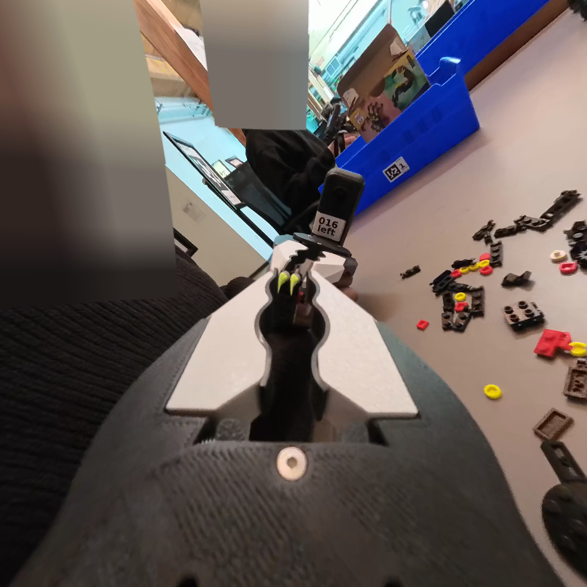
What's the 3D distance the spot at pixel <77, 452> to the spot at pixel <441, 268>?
approx 0.327 meters
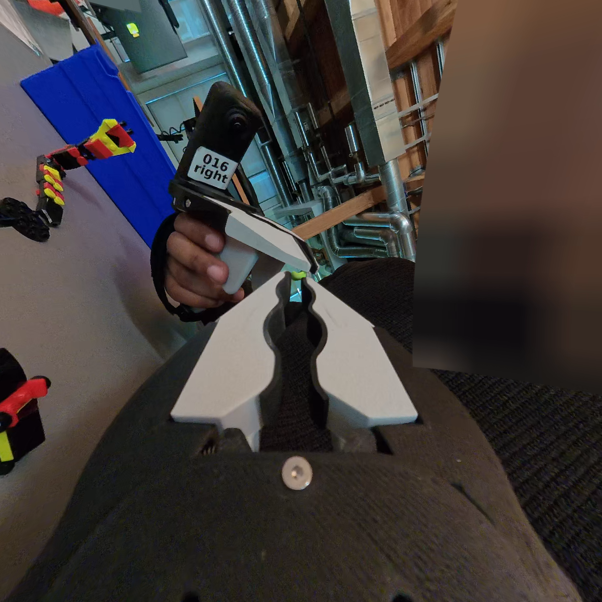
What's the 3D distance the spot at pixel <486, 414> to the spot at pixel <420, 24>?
approx 3.113 meters
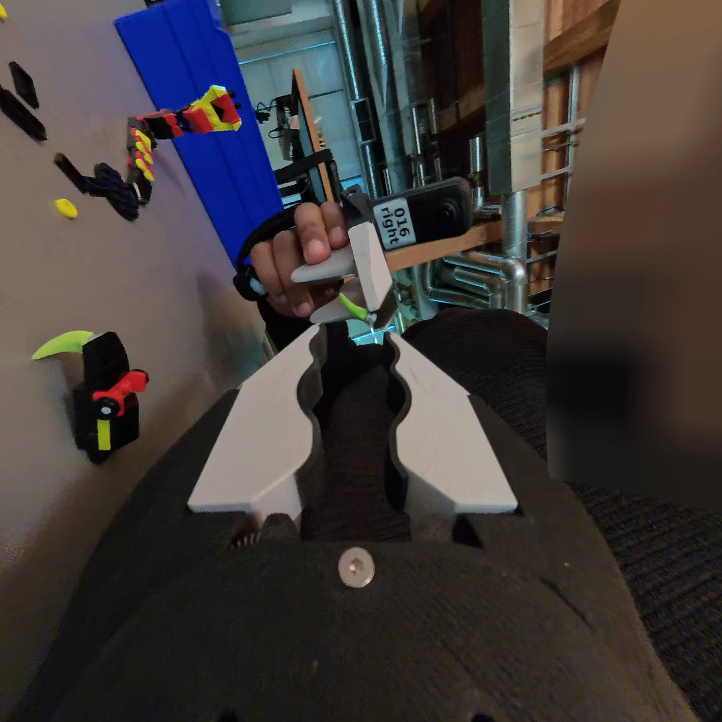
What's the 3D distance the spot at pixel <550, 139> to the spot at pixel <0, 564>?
approx 3.823 meters
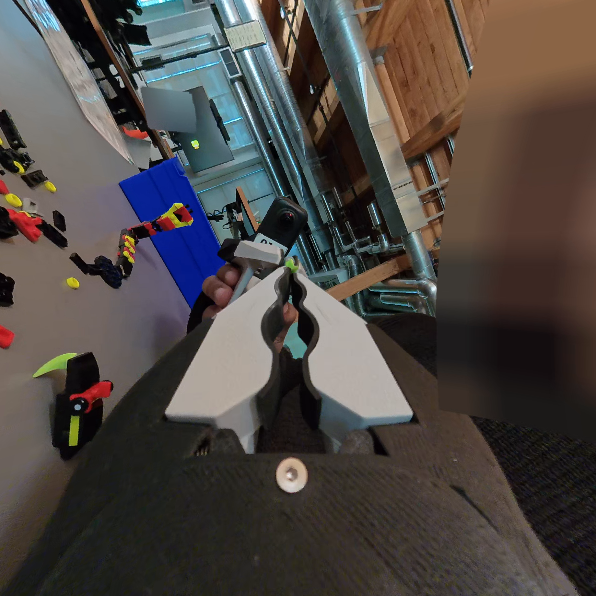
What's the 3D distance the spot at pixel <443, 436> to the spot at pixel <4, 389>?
approx 0.166 meters
